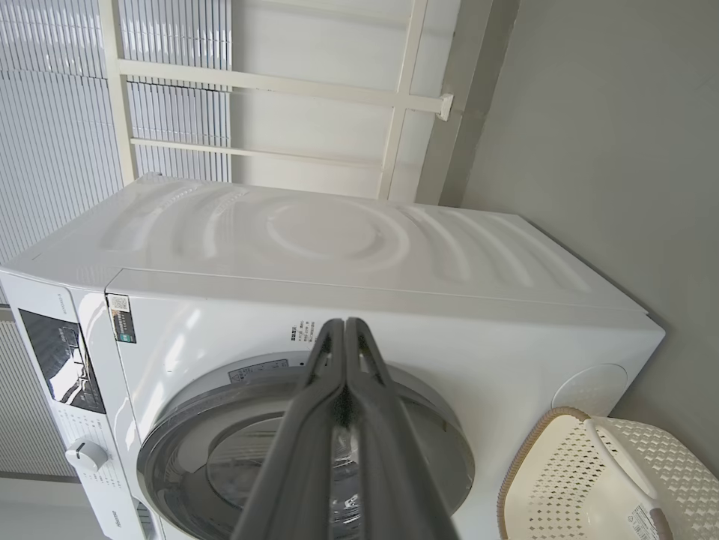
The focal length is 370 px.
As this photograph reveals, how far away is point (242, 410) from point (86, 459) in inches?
9.98

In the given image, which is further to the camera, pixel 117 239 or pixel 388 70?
pixel 388 70

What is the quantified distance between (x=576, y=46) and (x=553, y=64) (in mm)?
69

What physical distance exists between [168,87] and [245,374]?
1236mm

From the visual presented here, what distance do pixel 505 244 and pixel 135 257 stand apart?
1.987 feet

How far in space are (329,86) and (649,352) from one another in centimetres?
111.8

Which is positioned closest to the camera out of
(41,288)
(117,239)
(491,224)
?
(41,288)

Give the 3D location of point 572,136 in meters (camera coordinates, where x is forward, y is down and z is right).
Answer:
(0.762, -0.260, 0.414)

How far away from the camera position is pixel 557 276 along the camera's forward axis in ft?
1.951

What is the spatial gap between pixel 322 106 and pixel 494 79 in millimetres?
546

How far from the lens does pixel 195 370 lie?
1.456 ft

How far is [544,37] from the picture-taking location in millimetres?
886

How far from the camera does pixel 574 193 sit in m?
0.742

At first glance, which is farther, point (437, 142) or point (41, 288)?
point (437, 142)

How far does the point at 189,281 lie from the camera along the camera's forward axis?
425 mm

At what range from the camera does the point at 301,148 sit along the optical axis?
135.4 centimetres

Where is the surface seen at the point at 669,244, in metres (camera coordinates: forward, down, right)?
(0.535, -0.035, 0.431)

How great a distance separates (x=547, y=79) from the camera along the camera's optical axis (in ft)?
2.826

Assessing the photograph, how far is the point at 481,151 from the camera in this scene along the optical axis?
3.802 ft

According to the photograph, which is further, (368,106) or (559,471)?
(368,106)

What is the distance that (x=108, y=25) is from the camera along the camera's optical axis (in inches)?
41.85

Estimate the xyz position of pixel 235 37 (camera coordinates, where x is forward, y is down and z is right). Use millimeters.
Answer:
(1209, -750, -402)

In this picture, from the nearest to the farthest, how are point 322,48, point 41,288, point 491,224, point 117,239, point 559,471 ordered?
point 41,288
point 117,239
point 559,471
point 491,224
point 322,48
